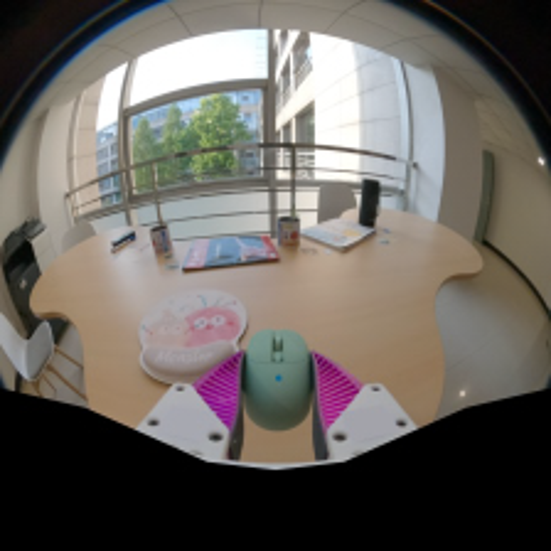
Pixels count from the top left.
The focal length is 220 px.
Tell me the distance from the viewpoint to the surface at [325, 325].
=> Around 39.5 centimetres
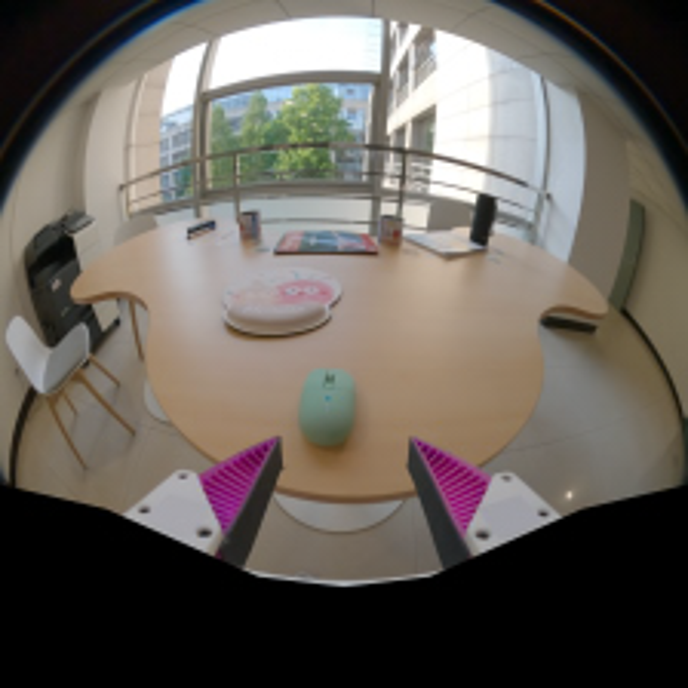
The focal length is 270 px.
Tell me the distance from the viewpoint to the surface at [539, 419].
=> Around 115.1 centimetres
